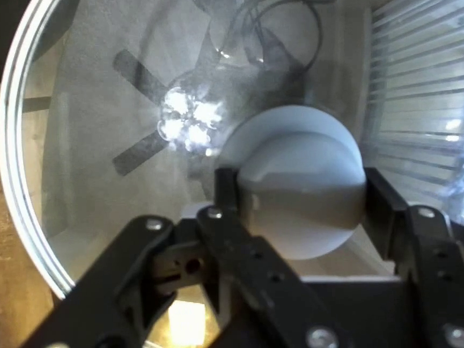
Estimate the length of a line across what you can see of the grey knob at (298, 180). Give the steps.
Physical span ≈ 6.4 cm
Edge pixels: (272, 109), (326, 254)
Apparent span = sqrt((326 - 272)^2 + (254 - 109)^2) = 155 px
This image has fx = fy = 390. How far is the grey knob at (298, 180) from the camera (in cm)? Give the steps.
Distance from the camera = focal length * physical span / apparent span = 390 * 6.4 / 155 = 16.1 cm
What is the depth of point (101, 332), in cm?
7.9
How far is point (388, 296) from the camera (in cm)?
9.2
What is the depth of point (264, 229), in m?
0.154
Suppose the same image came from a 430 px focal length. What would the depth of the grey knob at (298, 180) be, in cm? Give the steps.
Distance from the camera = focal length * physical span / apparent span = 430 * 6.4 / 155 = 17.8 cm
